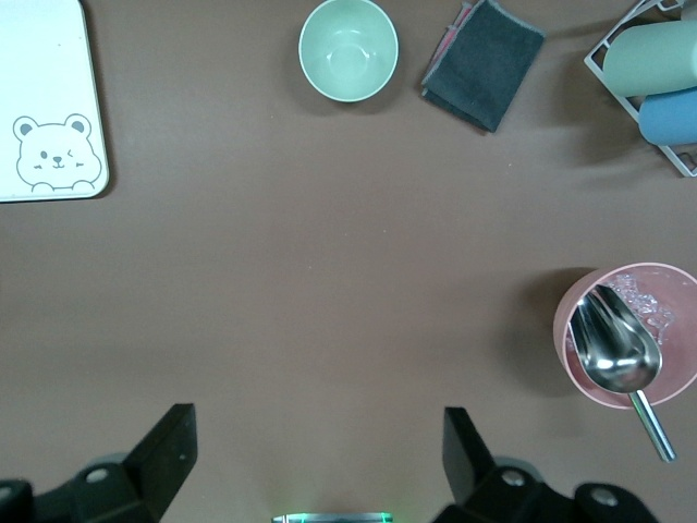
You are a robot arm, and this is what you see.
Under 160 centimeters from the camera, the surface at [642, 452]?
yes

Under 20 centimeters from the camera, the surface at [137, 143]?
no

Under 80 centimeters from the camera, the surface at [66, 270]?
yes

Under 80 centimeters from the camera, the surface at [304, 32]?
yes

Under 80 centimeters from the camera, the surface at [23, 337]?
yes

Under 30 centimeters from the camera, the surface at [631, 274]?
no

